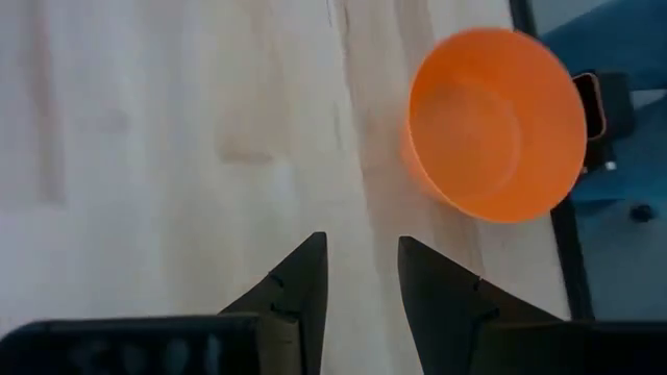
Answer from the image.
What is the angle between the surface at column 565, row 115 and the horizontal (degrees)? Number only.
63
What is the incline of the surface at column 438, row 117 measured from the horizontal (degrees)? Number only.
1
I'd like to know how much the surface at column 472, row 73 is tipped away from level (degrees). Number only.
69
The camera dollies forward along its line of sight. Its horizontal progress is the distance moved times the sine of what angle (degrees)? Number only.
13
